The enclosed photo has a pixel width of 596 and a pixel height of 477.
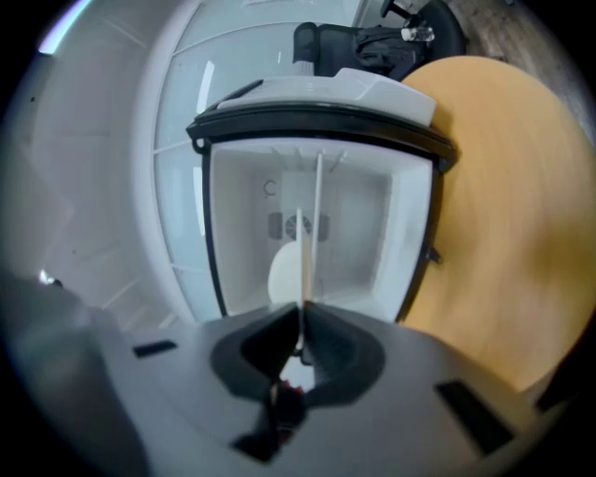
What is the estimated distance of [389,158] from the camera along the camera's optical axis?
20.8 cm

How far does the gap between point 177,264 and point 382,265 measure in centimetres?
165.6

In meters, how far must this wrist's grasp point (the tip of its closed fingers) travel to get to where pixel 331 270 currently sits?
0.383

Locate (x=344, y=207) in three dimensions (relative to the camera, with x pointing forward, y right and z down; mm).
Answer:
(409, 133, -86)

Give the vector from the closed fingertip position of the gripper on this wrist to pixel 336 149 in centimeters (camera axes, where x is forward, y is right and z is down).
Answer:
(9.8, 6.6, -19.4)

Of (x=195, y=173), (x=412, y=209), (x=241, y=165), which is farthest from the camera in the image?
(x=195, y=173)

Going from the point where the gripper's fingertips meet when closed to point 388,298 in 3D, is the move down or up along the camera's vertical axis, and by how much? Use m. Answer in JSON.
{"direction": "down", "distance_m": 0.110}

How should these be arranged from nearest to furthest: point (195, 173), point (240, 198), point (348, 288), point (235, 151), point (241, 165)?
1. point (235, 151)
2. point (241, 165)
3. point (240, 198)
4. point (348, 288)
5. point (195, 173)

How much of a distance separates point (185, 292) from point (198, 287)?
0.271 metres

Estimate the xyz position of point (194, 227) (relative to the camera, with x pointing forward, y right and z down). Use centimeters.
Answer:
(97.7, -85.8, -6.4)

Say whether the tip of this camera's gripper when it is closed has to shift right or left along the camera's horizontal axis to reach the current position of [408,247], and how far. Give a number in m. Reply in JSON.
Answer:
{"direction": "right", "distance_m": 0.243}

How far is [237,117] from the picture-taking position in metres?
0.155

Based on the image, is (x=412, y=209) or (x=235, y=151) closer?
(x=235, y=151)

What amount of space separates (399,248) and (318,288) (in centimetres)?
25.7

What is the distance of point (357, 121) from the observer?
151mm

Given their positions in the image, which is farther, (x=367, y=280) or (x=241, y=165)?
(x=367, y=280)

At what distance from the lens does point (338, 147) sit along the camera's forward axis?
197 mm

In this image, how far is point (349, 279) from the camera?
0.459 meters

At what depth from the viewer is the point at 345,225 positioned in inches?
16.71

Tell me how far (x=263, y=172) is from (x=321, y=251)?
0.305 meters

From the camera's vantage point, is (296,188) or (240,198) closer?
(240,198)

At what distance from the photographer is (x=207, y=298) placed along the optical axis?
4.037ft

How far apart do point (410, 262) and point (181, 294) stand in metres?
2.005

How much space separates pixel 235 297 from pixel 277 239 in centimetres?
21.5

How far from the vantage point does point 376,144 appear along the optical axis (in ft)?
0.606

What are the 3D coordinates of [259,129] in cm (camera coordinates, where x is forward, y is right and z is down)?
(17.1, -5.9, -15.4)

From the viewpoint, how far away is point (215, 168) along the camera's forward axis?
216 millimetres
